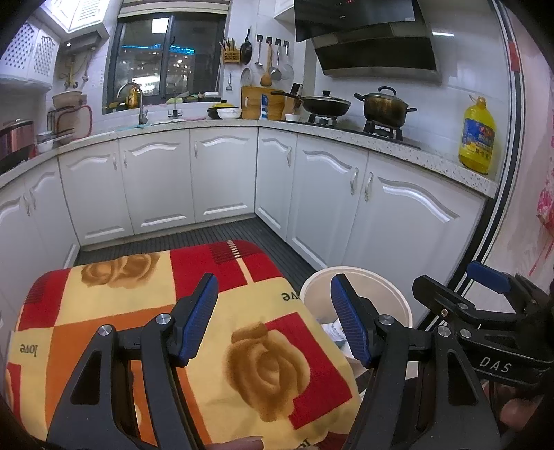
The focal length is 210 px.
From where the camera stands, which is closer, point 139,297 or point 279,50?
point 139,297

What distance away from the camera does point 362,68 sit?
3.241 ft

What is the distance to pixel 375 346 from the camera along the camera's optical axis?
0.213 feet

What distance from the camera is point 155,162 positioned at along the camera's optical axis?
3.635 ft

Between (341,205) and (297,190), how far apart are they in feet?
1.028

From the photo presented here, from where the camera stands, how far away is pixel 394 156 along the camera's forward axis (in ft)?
1.911

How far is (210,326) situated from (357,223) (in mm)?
686

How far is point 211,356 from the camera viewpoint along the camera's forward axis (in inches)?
8.97

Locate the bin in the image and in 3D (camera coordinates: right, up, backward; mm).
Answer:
(384,294), at (278, -171, -470)

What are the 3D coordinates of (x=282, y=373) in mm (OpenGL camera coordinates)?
(9, -179, -215)

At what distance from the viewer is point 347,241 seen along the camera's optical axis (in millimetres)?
863

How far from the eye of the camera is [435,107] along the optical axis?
2.482ft

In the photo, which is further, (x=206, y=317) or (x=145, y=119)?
(x=145, y=119)

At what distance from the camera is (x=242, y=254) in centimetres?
42.3

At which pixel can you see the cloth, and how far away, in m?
(138, 294), 0.295 m

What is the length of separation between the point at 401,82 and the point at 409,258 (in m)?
1.040

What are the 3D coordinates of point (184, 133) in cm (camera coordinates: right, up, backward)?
(-54.1, 56.2, -112.0)

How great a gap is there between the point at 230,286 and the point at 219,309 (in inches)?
2.10

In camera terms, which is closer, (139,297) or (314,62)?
(139,297)
